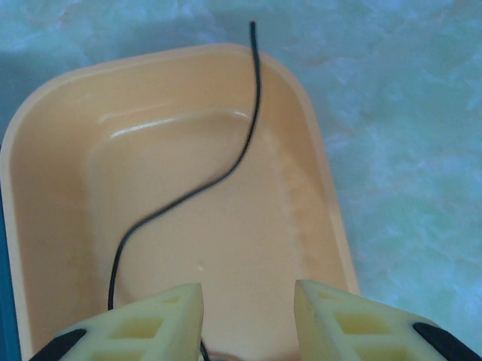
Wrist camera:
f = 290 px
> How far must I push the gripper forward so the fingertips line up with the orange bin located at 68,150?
4.1 inches
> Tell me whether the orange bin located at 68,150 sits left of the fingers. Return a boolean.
true
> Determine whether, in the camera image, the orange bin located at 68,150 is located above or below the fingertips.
above
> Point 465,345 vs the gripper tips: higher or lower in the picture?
lower
